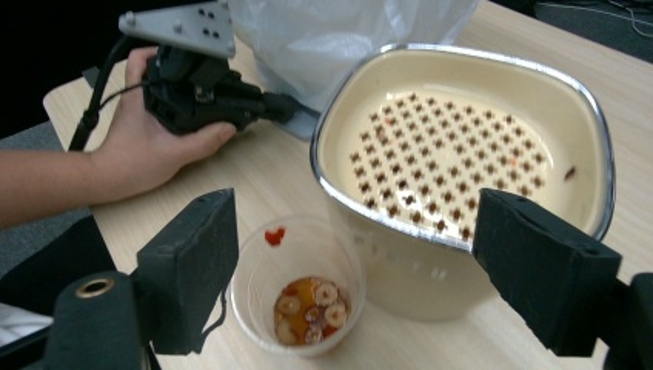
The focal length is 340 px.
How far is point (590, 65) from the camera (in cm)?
40.8
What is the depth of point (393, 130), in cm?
21.2
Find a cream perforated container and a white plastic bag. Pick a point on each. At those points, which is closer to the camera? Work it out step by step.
Cream perforated container: pixel (450, 121), depth ~ 21.6 cm
White plastic bag: pixel (308, 37), depth ~ 25.7 cm
Comparison: 21.6 < 25.7
Closer to the camera: cream perforated container
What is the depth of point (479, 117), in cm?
21.7
